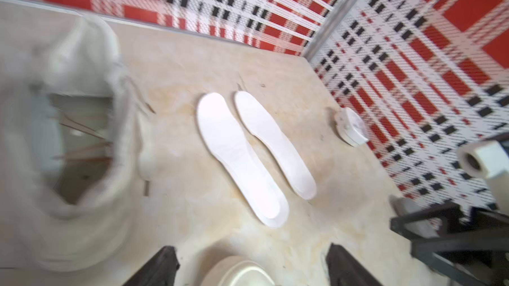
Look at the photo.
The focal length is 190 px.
1. In 3D, how far are the fingertips from the white insole at <258, 120>?
Options: 20.7 centimetres | 9.3 centimetres | 13.9 centimetres | 30.9 centimetres
30.9 centimetres
